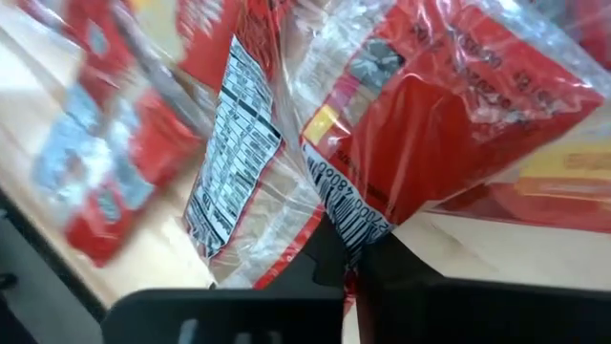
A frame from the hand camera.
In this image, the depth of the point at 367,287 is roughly 2.9 in.
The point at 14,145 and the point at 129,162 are 7.7 in apart.
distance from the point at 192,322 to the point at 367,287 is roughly 2.0 in
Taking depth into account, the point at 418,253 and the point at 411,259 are 4.0 in apart.
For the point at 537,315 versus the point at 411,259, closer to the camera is the point at 537,315.
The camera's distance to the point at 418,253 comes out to 6.4 in.
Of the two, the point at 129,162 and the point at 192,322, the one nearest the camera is the point at 192,322.
